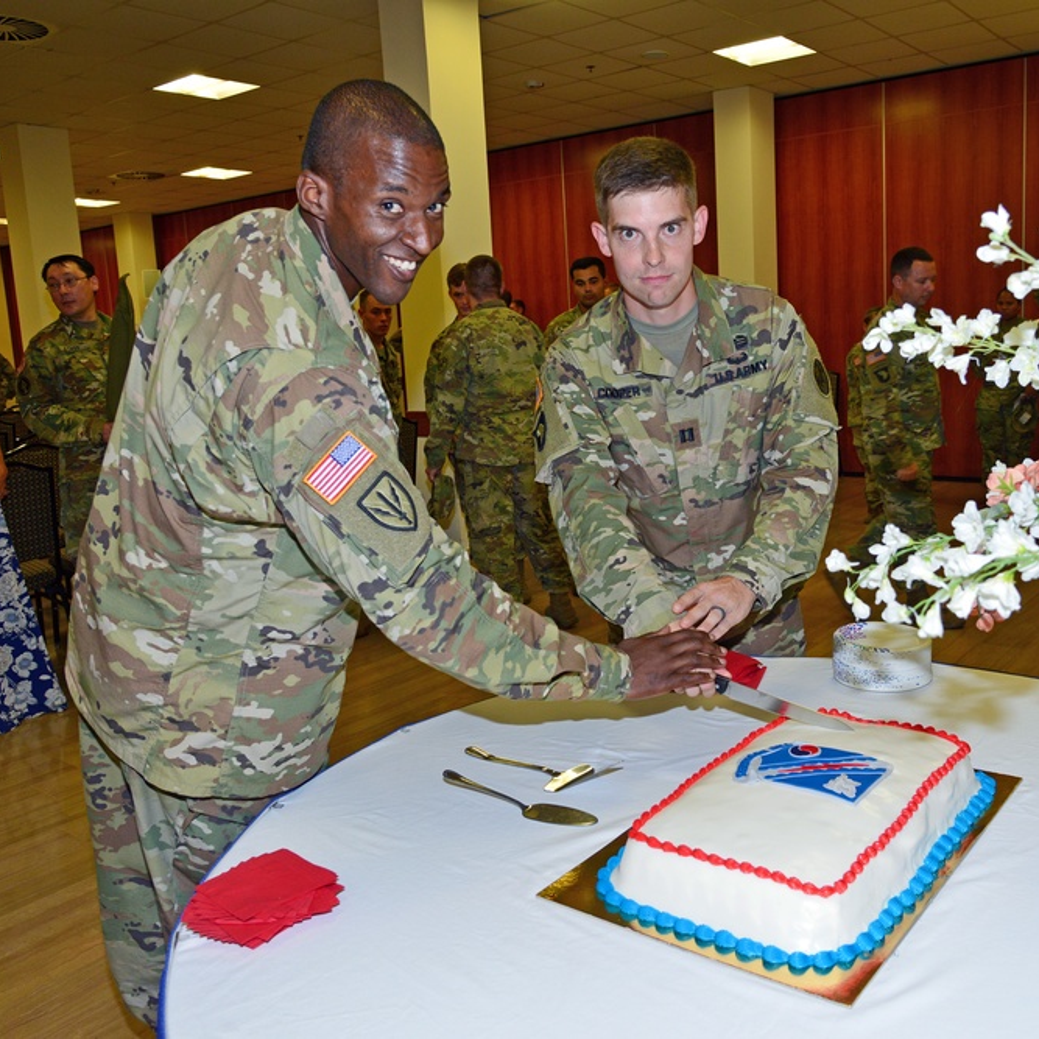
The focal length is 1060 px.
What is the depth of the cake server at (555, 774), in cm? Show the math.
Endpoints: (465, 752), (596, 773)
Physical size ≈ 17.5 cm
Size in the image = sqrt((596 - 465)^2 + (773 - 752)^2) = 133 px
Distance = focal length * physical size / size in the image = 1060 * 17.5 / 133 = 139.5 cm
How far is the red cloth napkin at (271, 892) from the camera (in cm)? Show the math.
Endpoints: (191, 931), (323, 867)
Physical size ≈ 15.3 cm
Size in the image = sqrt((323 - 191)^2 + (931 - 867)^2) = 147 px
Distance = focal length * physical size / size in the image = 1060 * 15.3 / 147 = 110.3 cm
